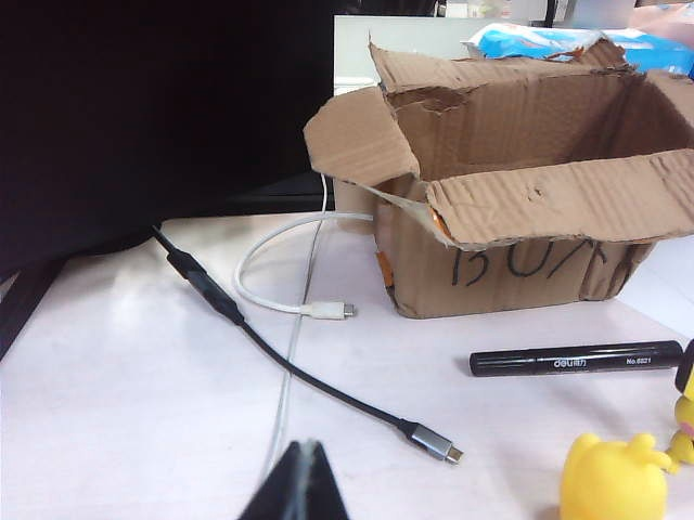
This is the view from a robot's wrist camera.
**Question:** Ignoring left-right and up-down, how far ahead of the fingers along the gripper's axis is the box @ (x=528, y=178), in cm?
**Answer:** 19.5 centimetres.

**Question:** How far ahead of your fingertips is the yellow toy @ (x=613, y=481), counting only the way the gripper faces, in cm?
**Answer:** 7.3 centimetres.

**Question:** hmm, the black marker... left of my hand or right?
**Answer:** Right.

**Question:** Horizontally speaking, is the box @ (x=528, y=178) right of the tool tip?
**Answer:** Yep.

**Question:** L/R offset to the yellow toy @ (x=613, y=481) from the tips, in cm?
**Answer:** Right: 11.6 centimetres.

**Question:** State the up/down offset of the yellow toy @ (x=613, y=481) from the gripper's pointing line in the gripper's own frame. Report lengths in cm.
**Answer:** Down: 10.2 centimetres.

